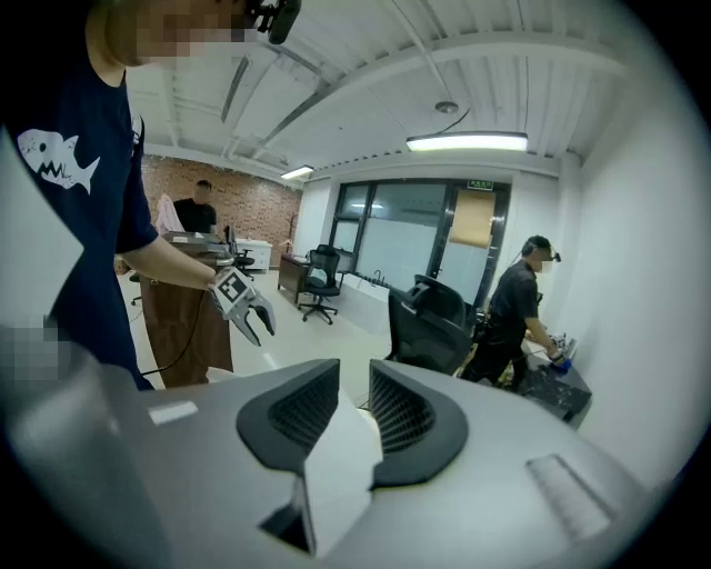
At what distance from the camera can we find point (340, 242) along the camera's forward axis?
3.988 m

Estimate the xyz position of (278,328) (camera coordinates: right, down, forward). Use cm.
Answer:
(-102.6, 67.8, 203.2)

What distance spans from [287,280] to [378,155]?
2.862 m

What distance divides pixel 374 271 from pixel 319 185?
2.738 metres

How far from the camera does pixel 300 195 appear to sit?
4.568 m

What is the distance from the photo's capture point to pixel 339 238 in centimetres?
402.1

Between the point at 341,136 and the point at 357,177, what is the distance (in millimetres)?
1205

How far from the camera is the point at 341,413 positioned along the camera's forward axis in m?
0.303

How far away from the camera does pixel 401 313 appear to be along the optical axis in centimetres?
81.3

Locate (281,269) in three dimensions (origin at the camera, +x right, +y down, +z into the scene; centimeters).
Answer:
(-148.1, -14.6, 315.0)

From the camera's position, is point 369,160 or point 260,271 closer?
point 369,160

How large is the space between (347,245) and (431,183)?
2.178 meters

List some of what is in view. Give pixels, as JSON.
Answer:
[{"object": "white fabric cloth", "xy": [339, 468]}]

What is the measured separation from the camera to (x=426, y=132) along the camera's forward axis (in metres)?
1.710

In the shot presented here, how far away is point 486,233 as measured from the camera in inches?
80.23

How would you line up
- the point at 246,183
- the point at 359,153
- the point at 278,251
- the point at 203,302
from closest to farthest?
the point at 203,302 < the point at 359,153 < the point at 246,183 < the point at 278,251

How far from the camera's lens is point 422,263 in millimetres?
2701

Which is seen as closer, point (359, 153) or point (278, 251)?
point (359, 153)
